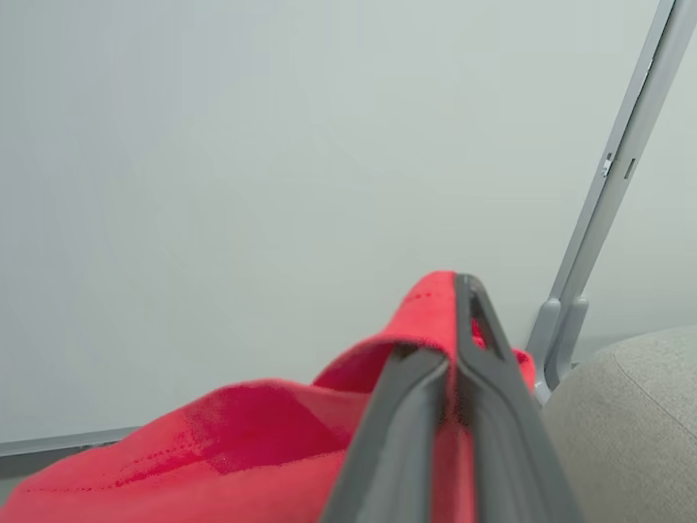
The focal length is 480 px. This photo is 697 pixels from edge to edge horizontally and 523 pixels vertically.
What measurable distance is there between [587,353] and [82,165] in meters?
0.865

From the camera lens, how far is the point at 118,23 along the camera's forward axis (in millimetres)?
427

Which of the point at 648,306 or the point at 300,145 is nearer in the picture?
the point at 300,145

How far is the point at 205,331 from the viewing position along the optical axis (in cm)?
59.8

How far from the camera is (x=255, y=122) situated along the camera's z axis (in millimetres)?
497

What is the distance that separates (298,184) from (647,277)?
2.292 feet

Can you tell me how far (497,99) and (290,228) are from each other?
29.6 cm

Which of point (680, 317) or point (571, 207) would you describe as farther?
point (680, 317)

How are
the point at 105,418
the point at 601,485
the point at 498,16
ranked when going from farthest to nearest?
the point at 105,418
the point at 498,16
the point at 601,485

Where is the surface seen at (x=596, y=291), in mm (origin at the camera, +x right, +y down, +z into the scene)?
(451, 55, 799)

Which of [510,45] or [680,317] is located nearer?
[510,45]

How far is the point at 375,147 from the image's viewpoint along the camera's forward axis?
1.793 feet

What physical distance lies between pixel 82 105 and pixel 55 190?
0.277ft

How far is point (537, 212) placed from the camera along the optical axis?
26.28 inches

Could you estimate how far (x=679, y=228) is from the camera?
0.787 meters

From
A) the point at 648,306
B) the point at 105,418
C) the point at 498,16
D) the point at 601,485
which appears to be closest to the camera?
the point at 601,485

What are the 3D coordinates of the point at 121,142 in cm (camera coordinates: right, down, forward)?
(-20.3, -10.9, 47.3)

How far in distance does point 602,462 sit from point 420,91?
0.440 metres

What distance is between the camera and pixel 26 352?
0.546 metres

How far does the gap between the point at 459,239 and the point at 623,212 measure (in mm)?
314

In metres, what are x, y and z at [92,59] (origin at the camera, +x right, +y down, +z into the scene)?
(-0.211, -0.170, 0.435)

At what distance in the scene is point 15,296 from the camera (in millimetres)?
514

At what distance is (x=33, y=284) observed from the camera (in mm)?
515
